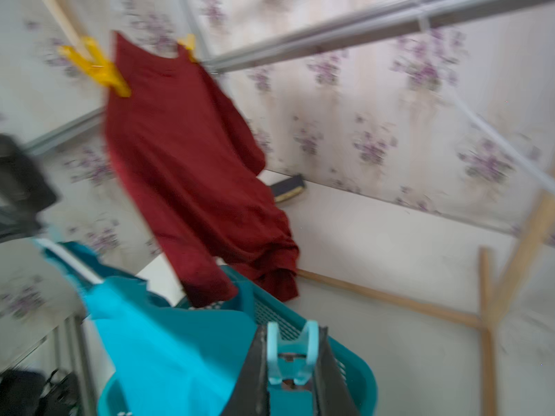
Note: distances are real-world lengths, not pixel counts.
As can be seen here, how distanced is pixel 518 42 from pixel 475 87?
7.0cm

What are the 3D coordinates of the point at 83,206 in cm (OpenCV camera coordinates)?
(-53.2, -0.3, 67.3)

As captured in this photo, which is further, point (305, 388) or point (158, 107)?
point (158, 107)

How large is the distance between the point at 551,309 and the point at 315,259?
387 mm

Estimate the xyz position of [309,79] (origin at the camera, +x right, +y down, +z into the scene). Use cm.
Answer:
(8.3, -30.2, 58.3)

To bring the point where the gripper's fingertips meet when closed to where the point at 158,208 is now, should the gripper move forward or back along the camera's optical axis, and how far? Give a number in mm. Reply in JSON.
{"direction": "forward", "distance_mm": 160}

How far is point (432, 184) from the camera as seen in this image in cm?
51.7

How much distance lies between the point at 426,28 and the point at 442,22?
0.077 feet

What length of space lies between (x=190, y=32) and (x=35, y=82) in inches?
15.99

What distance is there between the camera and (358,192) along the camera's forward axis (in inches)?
26.91

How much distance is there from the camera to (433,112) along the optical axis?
437 millimetres

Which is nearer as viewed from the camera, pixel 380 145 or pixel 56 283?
pixel 380 145

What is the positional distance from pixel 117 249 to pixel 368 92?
821 mm

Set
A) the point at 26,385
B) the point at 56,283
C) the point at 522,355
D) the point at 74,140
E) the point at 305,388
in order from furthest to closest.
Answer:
the point at 56,283 → the point at 74,140 → the point at 26,385 → the point at 522,355 → the point at 305,388

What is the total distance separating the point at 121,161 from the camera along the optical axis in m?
0.231

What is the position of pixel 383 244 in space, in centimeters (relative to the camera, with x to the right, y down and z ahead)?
(23.7, 7.6, 50.7)

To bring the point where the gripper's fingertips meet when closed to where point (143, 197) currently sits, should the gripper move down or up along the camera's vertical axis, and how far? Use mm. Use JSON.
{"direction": "up", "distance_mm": 60}

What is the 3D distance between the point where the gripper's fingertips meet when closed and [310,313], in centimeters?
39.1

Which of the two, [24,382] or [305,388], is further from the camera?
[24,382]

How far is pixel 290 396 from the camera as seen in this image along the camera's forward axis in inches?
2.77

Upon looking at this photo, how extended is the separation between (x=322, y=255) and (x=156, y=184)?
0.386 meters

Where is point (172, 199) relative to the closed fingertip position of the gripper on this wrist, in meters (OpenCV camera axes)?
(-0.132, -0.060, 0.194)

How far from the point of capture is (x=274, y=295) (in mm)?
488

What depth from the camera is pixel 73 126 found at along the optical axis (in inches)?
23.44

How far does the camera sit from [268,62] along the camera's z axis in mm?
640

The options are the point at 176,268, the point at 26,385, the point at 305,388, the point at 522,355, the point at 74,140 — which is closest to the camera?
the point at 305,388

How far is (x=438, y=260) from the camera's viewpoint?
1.442 feet
